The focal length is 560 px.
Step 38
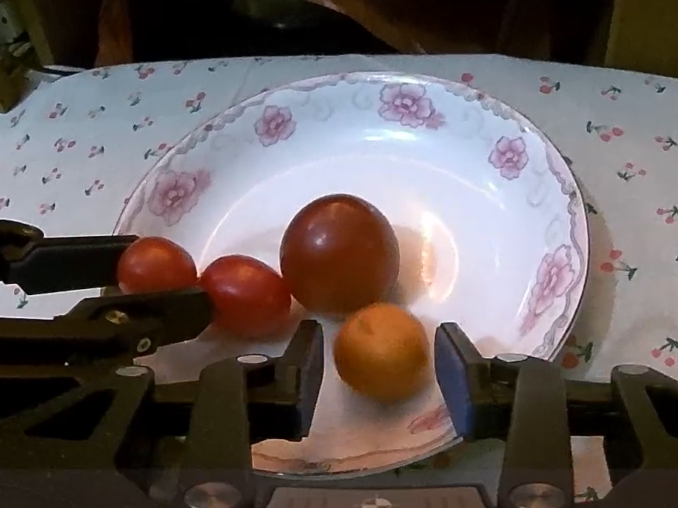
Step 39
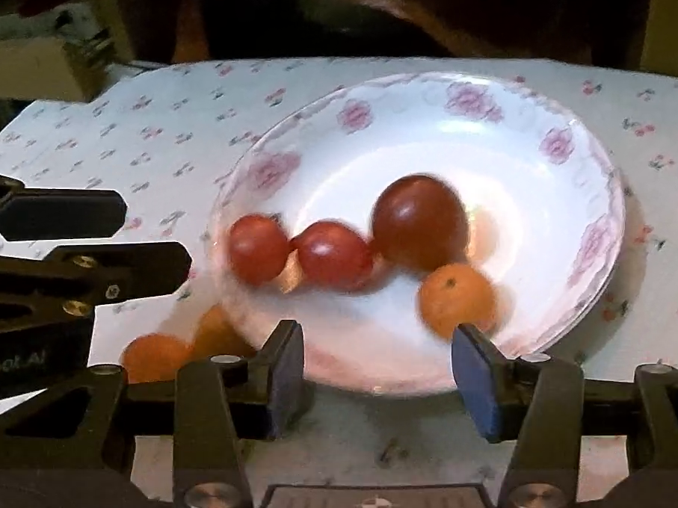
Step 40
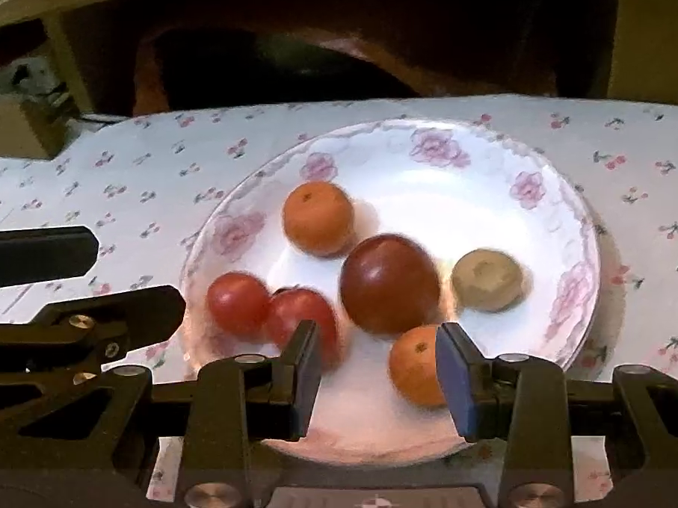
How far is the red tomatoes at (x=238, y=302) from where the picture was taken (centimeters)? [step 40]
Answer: 22.5 cm
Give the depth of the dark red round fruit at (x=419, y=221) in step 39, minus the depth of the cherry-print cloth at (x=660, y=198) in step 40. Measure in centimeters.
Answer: -4.8 cm
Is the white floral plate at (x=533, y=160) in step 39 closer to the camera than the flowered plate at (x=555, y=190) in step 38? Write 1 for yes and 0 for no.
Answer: 0
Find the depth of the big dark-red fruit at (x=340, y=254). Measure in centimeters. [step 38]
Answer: 18.1 cm
